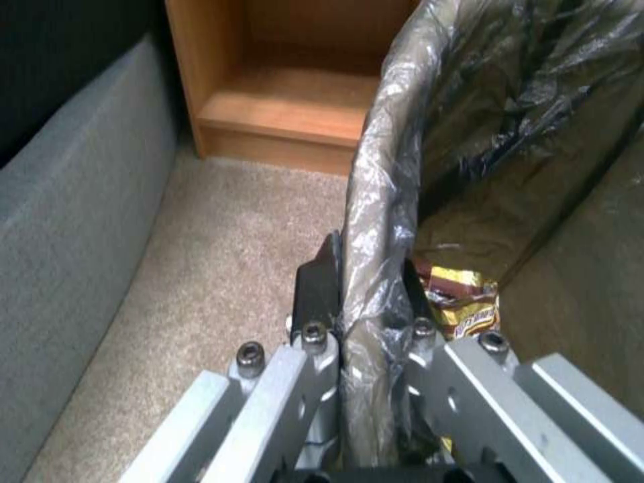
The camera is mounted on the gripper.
Q1. Which of the surface at 58,404 or the surface at 134,180 is the shorter distance from the camera?
A1. the surface at 58,404

Q2. Which of the surface at 29,39 or the surface at 110,358 is the shorter distance from the camera?
A2. the surface at 29,39

Q3. Say the depth of the surface at 106,268. (Unit: millimeters)
A3. around 422 millimetres

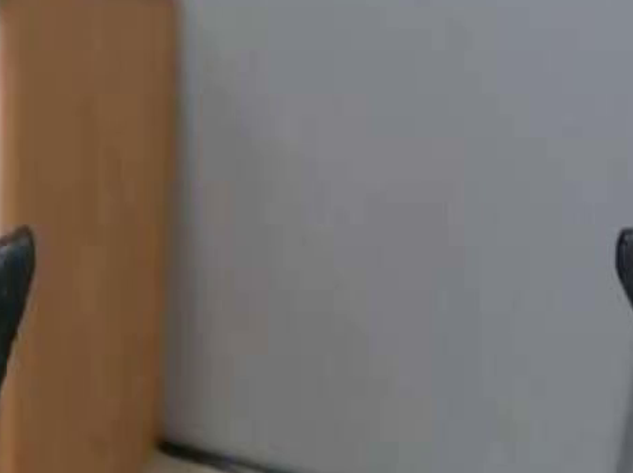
Q4. Which of the surface at 482,370 or the surface at 115,169 is the shorter distance from the camera?
A4. the surface at 115,169

Q5. Say the depth of the surface at 395,155. (Unit: millimeters)
A5. around 705 millimetres

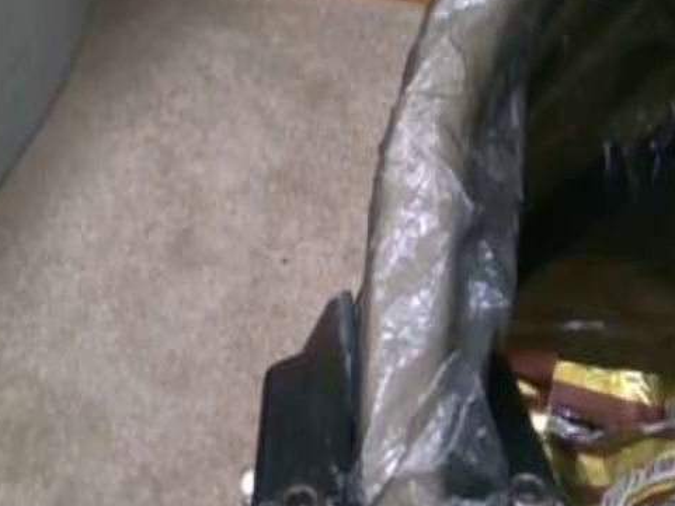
Q6. Which of the surface at 111,409 or the surface at 201,216 is the shorter distance from the camera?
A6. the surface at 111,409

Q7. Say the depth of the surface at 34,480. (Unit: millimeters)
A7. around 459 millimetres

